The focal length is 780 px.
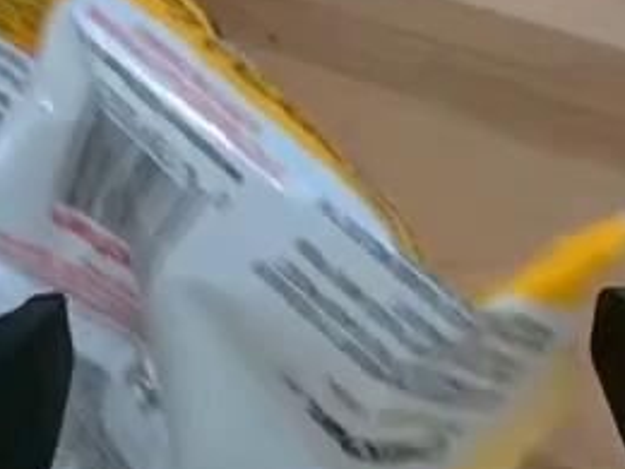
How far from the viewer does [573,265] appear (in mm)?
100

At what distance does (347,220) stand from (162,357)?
0.031 m

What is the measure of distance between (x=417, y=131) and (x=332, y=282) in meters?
0.060

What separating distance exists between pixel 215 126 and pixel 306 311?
0.026 metres

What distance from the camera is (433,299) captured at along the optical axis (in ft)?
0.290

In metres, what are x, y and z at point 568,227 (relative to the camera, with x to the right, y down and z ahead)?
(0.044, -0.001, 0.137)

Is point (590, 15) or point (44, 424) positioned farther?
point (590, 15)

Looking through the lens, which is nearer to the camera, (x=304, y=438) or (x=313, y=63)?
(x=304, y=438)

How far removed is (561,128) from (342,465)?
72mm

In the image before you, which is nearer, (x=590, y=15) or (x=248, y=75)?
(x=248, y=75)

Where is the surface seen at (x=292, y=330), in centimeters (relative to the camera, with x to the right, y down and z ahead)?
(-0.3, 1.1, 9.3)

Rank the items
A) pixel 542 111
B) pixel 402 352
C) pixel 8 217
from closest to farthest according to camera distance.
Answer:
1. pixel 402 352
2. pixel 8 217
3. pixel 542 111

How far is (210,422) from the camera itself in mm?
98

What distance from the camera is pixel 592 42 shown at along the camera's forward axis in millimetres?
132

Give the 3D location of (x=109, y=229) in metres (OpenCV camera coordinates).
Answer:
(-0.028, -0.001, 0.106)

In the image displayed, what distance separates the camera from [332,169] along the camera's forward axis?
0.096 m

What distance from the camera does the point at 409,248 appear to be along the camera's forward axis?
92 millimetres

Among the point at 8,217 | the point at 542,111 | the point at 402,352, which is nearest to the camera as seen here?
the point at 402,352

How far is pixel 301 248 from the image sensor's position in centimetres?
9.1

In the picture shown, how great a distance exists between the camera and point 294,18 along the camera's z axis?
0.146 metres

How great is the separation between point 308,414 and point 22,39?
0.224 ft

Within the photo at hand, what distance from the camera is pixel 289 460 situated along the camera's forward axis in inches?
3.78

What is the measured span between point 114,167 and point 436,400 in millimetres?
52
